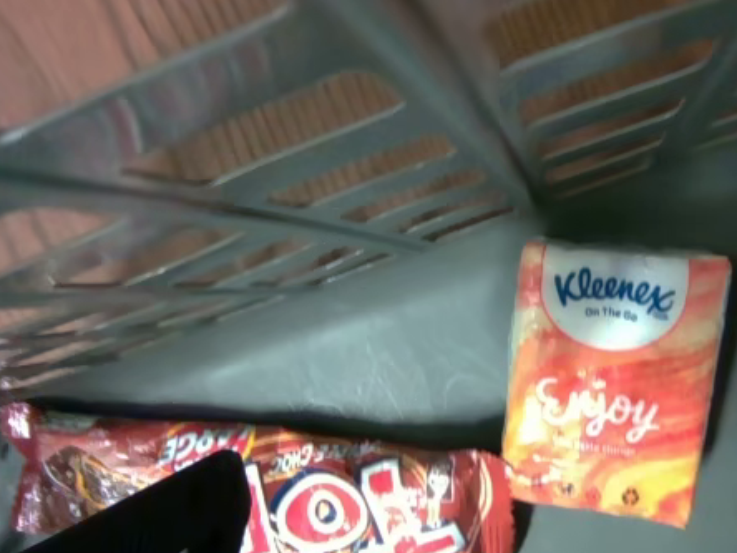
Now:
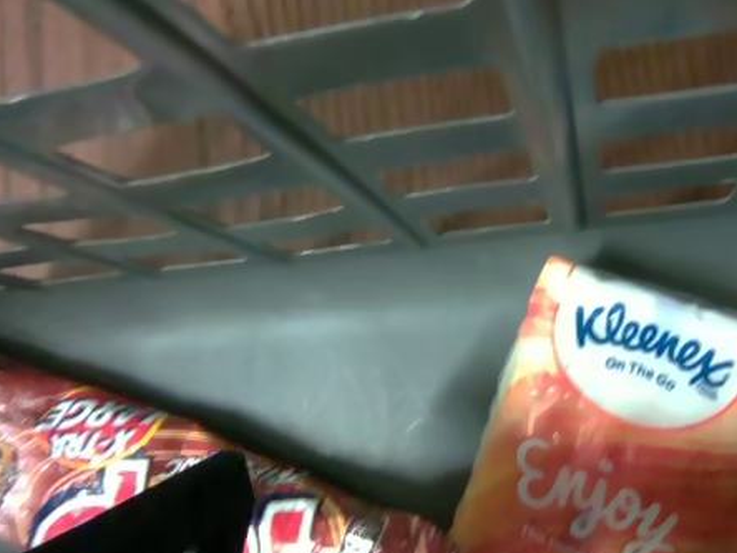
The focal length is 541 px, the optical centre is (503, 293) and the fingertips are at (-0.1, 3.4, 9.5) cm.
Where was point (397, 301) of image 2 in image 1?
[410, 295]
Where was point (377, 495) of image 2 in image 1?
[441, 442]
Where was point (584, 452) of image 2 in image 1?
[583, 378]
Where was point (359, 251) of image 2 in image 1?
[373, 268]
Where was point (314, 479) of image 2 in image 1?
[386, 444]
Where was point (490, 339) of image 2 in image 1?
[492, 307]
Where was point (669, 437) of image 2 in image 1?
[640, 353]
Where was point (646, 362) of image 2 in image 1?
[613, 305]
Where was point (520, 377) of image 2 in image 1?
[525, 337]
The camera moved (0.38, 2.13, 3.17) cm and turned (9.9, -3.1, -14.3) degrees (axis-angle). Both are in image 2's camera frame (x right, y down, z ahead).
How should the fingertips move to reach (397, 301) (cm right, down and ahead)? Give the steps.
Match in image 1: (410, 295)
Lens distortion: small
Without the rotation = (410, 295) rotated by (-9.9, 3.1, 14.3) degrees = (429, 368)
Parallax in y = 368 - 301 = 67 px
Pixels from centre = 368 - 293 = 75 px
Depth = (focal length * move down - pixels from centre * move ahead) / parallax = (541 * 2.13 - 75 * 3.17) / 67 = (1152.33 - 237.75) / 67 = 914.58 / 67 = 13.7 cm
Right of the camera = (x - centre x) * depth / focal length = (397 - 503) * 13.7 / 541 = -2.7 cm
Down from the camera = (y - centre y) * depth / focal length = (301 - 293) * 13.7 / 541 = 0.2 cm
From the fingertips = (right, down, depth) - fingertips = (-2.7, 0.2, 13.7) - (-0.1, 3.4, 9.5) = (-2.6, -3.2, 4.2) cm
Between the fingers? no
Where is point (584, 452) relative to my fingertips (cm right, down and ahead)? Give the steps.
Match in image 1: (583, 378)
Lens distortion: small
Without the rotation = (583, 378) rotated by (-9.9, 3.1, 14.3) degrees = (580, 500)
Parallax in y = 500 - 452 = 48 px
Pixels from centre = 500 - 293 = 207 px
Depth = (focal length * move down - pixels from centre * move ahead) / parallax = (541 * 2.13 - 207 * 3.17) / 48 = (1152.33 - 656.19) / 48 = 496.14 / 48 = 10.3 cm
Right of the camera = (x - centre x) * depth / focal length = (584 - 503) * 10.3 / 541 = 1.5 cm
Down from the camera = (y - centre y) * depth / focal length = (452 - 293) * 10.3 / 541 = 3.0 cm
From the fingertips = (right, down, depth) - fingertips = (1.5, 3.0, 10.3) - (-0.1, 3.4, 9.5) = (1.6, -0.4, 0.8) cm
Between the fingers? maybe
